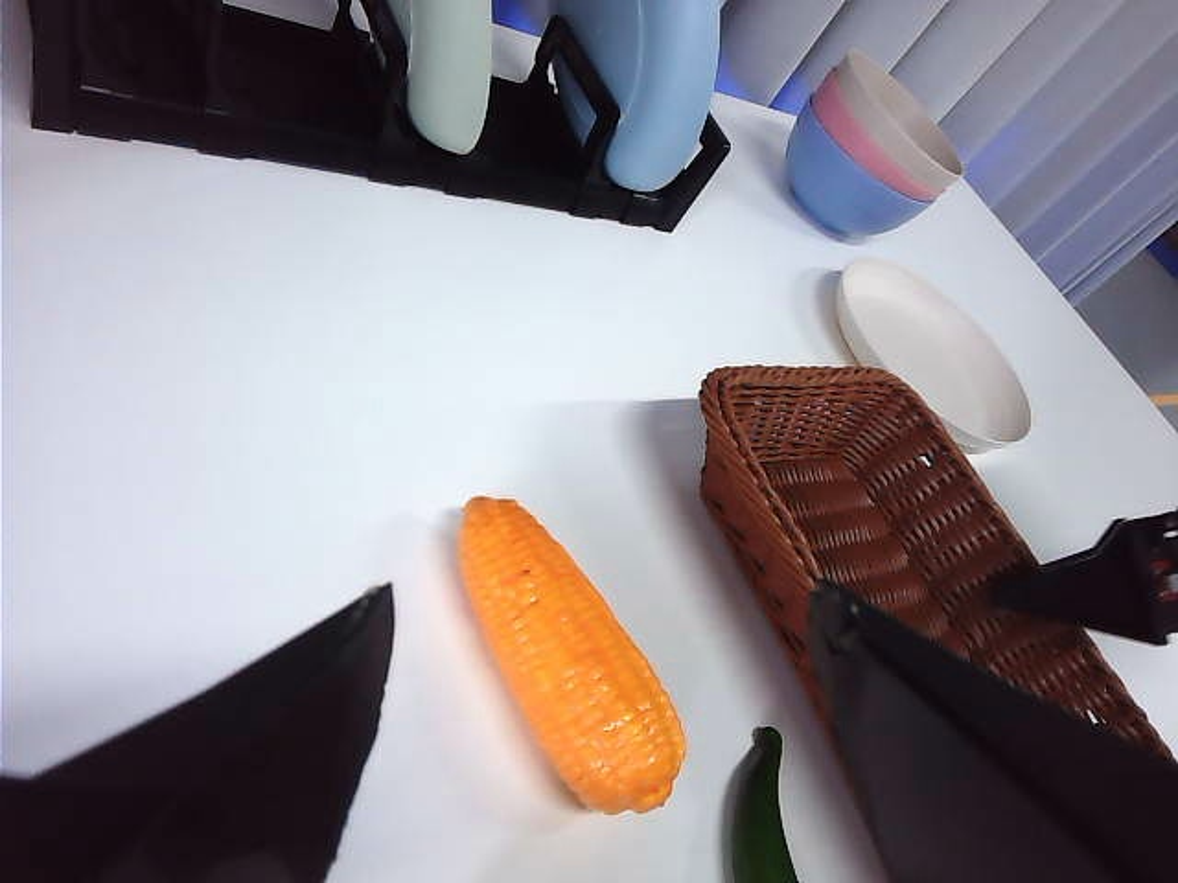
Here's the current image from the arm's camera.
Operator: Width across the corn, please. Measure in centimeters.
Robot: Approx. 4.6 cm.
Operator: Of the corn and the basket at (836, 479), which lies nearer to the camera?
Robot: The corn.
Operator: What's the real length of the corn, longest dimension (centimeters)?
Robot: Approx. 13.6 cm.
